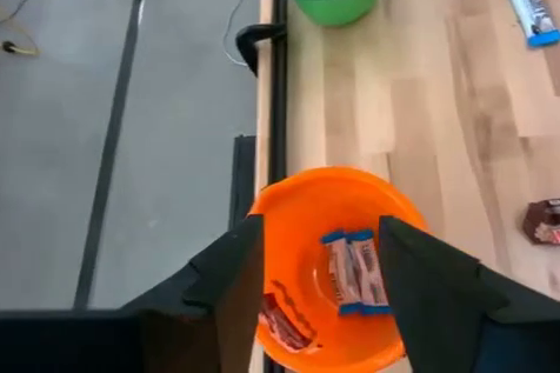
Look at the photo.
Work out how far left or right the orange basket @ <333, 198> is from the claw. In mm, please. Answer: right: 34 millimetres
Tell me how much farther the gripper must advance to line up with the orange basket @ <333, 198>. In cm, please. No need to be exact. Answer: 25 centimetres
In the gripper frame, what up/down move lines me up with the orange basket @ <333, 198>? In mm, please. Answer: down: 104 millimetres
